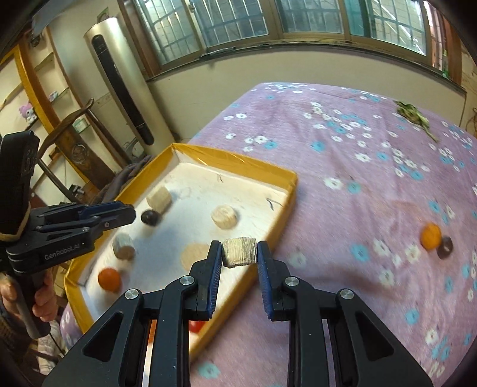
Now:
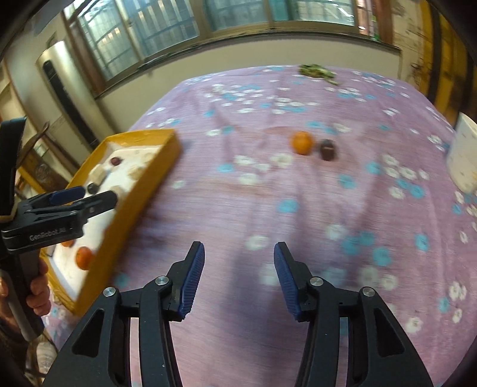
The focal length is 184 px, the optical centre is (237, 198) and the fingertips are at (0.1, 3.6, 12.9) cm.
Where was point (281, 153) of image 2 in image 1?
[411, 243]
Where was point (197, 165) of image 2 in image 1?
[321, 234]
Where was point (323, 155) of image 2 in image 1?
[440, 253]
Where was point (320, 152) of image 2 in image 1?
[439, 249]
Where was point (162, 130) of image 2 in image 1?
[275, 168]
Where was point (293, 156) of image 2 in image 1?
[419, 249]
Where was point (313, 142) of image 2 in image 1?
[440, 240]
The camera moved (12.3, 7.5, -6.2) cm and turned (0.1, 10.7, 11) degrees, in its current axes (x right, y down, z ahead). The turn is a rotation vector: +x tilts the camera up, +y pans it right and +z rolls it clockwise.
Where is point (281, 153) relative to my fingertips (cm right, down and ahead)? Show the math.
Match in image 1: (411, 243)
Lens distortion: too large to triangulate
Estimated depth: about 23.3 cm
Right of the camera: about 5.9 cm
Down from the camera: about -6.0 cm
From the fingertips = (right, down, depth) - fingertips = (5.9, -6.0, 23.3) - (0.1, 3.6, 12.9) = (5.8, -9.6, 10.4) cm
Between the fingers? no
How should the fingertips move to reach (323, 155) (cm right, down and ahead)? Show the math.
Match in image 1: (440, 253)
Lens distortion: too large to triangulate
Estimated depth: about 20.7 cm
Right of the camera: about 10.8 cm
Down from the camera: about -5.3 cm
From the fingertips = (right, down, depth) - fingertips = (10.8, -5.3, 20.7) - (0.1, 3.6, 12.9) = (10.7, -8.9, 7.8) cm
Between the fingers? no
